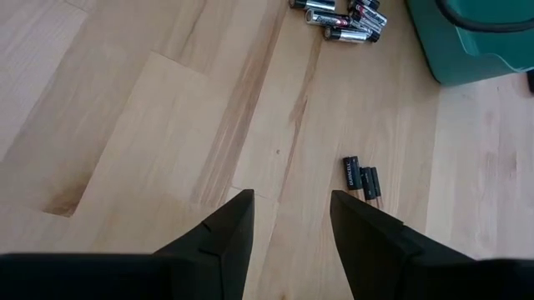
### What horizontal-and-vertical displacement aligns the gripper with the teal bin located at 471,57? No need to be exact.
right 22 centimetres / up 5 centimetres

### What horizontal-and-vertical displacement aligns the gripper with the silvery battery located at 353,36? No need to be exact.
right 8 centimetres / up 7 centimetres

### If I'm looking through this camera, how far away is the silvery battery located at 353,36? No need to be exact.
29 centimetres

### Robot, how far forward along the gripper's axis is the teal bin from your fingertips? No need to be exact.
23 centimetres

